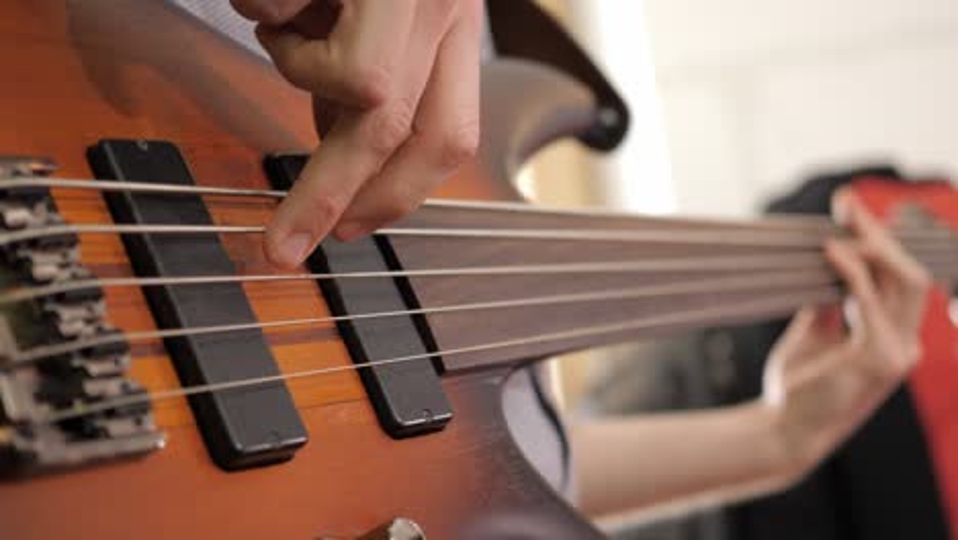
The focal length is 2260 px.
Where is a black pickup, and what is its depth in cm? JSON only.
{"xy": [203, 305], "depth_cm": 68.7}
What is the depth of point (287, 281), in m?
0.722
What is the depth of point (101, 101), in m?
0.693
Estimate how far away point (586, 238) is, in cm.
90.2
